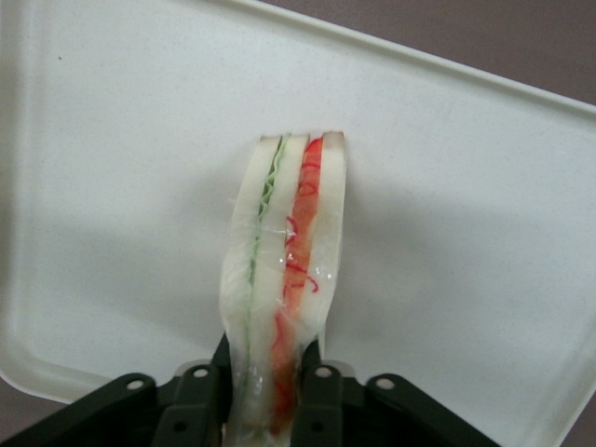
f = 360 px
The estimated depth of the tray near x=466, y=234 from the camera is 21.0 centimetres.
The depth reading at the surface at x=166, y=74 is 19.2 centimetres.
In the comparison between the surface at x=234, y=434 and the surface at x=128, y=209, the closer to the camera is the surface at x=234, y=434.
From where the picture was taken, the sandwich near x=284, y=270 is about 13.7 centimetres away.
